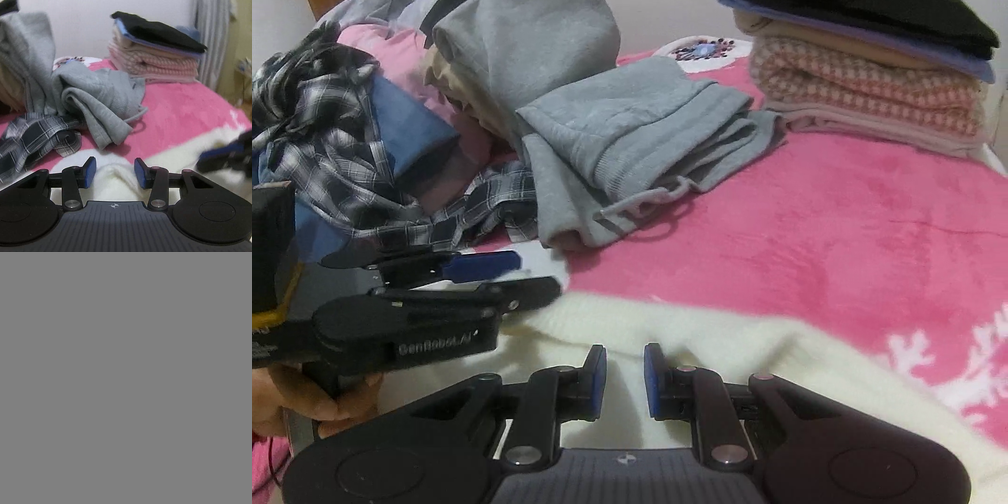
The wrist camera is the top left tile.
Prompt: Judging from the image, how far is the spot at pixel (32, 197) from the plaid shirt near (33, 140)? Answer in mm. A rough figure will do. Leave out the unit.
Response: 117

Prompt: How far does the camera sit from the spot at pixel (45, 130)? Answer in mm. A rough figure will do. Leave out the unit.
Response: 160

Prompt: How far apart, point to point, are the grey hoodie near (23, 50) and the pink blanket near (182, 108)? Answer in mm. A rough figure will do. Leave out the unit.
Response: 300

